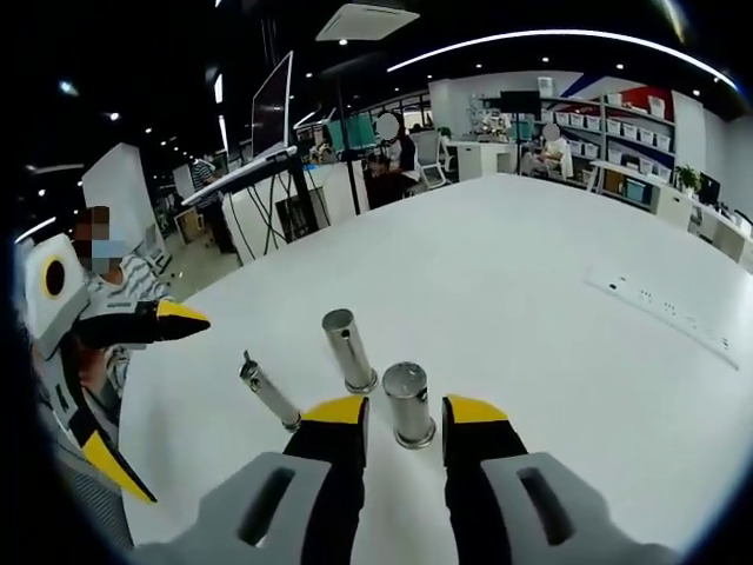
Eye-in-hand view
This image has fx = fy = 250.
From where this photo was taken, how far away is the back pin at (350, 351)? -> ~14.6 cm
Does a 3 cm opening suffice to grasp the back pin at (350, 351) across its width? True or false? -> true
